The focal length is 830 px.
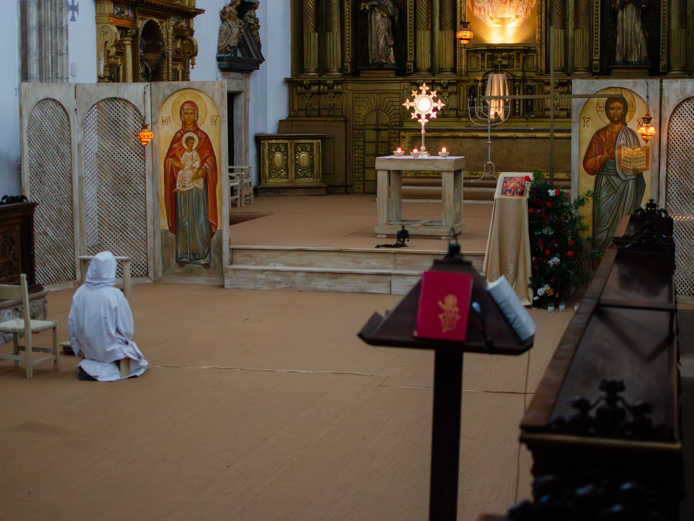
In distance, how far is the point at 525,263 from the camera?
8.65 m

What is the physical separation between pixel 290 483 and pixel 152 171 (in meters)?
6.29

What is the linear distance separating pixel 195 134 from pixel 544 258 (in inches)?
165

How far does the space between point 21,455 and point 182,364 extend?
6.52ft

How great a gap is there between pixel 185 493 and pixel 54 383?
2.37 m

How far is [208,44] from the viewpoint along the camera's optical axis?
14322 mm

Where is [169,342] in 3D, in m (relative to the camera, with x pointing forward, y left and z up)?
(7.35, 1.56, -0.72)

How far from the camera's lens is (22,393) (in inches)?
234

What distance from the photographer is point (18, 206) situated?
7.72 metres

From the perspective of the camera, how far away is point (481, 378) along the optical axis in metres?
6.19

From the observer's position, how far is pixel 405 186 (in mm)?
15796

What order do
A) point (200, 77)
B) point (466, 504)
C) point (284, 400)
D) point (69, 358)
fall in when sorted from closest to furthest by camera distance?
point (466, 504) < point (284, 400) < point (69, 358) < point (200, 77)

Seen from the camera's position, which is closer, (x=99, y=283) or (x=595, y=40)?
(x=99, y=283)

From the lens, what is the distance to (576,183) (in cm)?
909

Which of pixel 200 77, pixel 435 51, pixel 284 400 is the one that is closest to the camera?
pixel 284 400

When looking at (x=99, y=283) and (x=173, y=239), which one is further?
(x=173, y=239)

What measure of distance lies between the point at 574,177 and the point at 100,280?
5.33m

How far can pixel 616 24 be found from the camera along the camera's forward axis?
53.1 ft

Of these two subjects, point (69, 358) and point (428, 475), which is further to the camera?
point (69, 358)

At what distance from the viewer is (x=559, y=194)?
8.64 meters

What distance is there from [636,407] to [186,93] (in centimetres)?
811

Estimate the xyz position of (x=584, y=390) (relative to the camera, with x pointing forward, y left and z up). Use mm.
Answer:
(2872, -822, -450)

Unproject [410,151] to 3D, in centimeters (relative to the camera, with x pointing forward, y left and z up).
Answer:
(1584, -120, 207)
